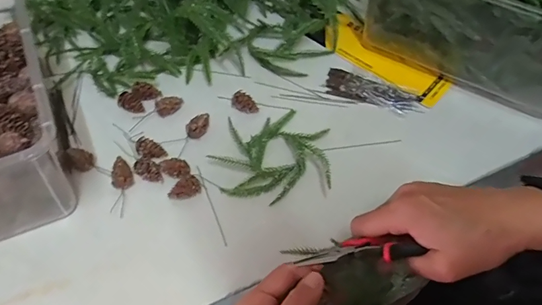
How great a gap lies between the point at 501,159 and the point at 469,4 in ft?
0.611

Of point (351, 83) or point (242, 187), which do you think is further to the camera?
point (351, 83)

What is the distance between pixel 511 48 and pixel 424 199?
26.5 centimetres

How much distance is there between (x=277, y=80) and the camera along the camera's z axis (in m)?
0.539

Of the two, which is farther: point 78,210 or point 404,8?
point 404,8

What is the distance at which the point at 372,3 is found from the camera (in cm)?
53.2

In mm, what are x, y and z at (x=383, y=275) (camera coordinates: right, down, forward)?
(87, 96, 330)

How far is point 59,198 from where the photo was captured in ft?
1.277

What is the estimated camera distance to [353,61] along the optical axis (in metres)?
0.571

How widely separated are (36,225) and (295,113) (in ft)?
1.062

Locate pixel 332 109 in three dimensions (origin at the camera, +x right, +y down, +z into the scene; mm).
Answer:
(78, -55, 528)

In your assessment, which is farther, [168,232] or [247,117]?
[247,117]

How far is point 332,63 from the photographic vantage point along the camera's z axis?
565 millimetres

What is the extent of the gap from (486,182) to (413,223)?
23.2cm

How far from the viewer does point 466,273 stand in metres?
0.310

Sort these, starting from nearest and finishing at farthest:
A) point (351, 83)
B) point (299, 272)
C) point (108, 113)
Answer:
point (299, 272), point (108, 113), point (351, 83)

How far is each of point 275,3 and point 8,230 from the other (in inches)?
18.25

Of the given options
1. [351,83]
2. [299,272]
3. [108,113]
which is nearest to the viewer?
[299,272]

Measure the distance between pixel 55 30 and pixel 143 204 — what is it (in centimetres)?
30.7

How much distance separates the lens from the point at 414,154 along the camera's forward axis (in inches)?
19.83

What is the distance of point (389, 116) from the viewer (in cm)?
52.8

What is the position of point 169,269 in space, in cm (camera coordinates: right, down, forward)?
(-10.1, 11.6, 39.7)

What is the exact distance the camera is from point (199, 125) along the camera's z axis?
46.8 cm
